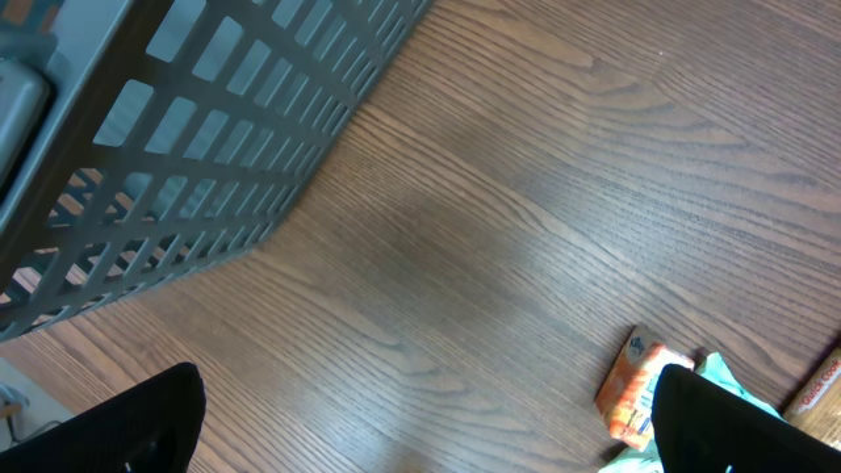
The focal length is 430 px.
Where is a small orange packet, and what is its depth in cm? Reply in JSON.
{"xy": [626, 393], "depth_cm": 29.8}
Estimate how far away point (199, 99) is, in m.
0.173
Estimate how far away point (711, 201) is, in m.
0.328
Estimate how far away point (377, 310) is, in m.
0.377
